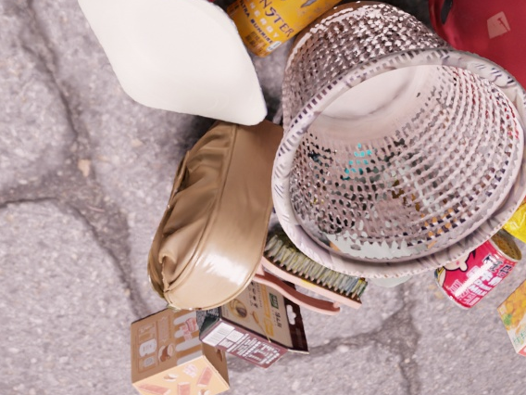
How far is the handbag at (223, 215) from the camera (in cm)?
83.1
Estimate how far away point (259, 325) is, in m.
0.97
